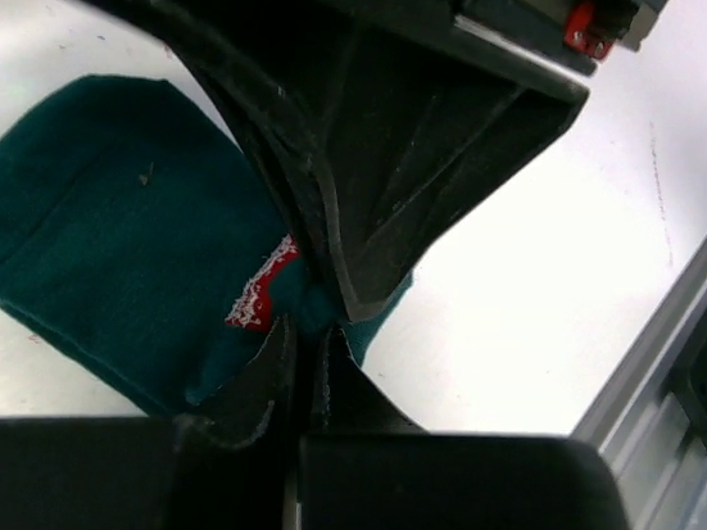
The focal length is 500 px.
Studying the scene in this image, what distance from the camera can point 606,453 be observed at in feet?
0.788

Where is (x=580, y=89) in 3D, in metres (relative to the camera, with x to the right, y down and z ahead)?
(0.044, -0.034, 0.099)

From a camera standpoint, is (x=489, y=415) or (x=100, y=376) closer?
(x=100, y=376)

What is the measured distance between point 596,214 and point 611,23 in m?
0.216

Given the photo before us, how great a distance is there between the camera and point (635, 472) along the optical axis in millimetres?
248

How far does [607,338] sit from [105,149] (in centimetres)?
24.8

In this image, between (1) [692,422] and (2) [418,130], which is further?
(1) [692,422]

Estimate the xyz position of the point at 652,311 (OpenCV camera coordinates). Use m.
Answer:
(0.171, 0.026, 0.291)

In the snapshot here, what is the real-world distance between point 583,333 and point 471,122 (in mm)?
192

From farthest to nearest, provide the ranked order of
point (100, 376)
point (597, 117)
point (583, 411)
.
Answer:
point (597, 117)
point (583, 411)
point (100, 376)

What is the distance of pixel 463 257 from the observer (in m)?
0.224

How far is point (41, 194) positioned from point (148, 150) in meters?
0.033

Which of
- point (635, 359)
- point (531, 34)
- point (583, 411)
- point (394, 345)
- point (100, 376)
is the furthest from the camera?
point (635, 359)

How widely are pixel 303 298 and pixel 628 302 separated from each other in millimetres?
218

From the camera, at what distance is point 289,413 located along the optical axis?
0.079 meters

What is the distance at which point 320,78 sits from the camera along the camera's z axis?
0.231 ft

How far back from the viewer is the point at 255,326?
5.56 inches

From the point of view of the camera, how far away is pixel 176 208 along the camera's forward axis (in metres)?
0.151

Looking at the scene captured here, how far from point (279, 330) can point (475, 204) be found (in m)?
0.058

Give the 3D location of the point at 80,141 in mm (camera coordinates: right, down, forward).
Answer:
(-80, -36, 143)

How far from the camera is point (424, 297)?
0.207 metres

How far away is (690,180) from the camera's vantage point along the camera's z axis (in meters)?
0.353

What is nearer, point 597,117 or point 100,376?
point 100,376
